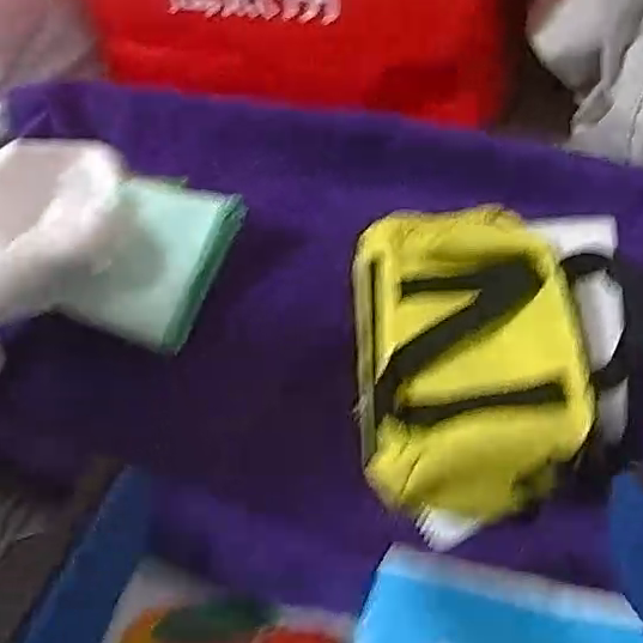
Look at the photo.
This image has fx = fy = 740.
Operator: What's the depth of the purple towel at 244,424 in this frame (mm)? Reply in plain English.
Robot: Measured from the camera, the purple towel at 244,424 is 268 mm away.
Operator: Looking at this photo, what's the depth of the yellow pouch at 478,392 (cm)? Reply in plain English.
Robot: From where the picture was taken, the yellow pouch at 478,392 is about 22.1 cm away.
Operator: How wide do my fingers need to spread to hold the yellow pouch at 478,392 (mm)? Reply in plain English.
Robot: The width across the yellow pouch at 478,392 works out to 73 mm.
